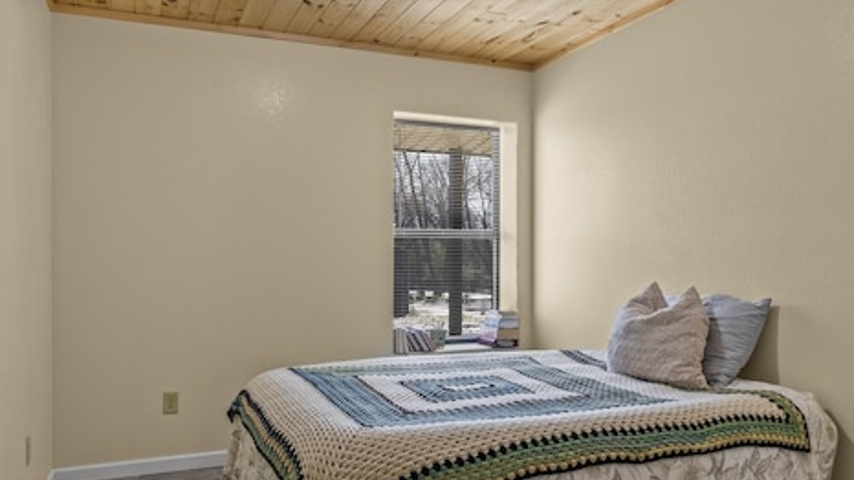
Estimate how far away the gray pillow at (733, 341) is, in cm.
287.5
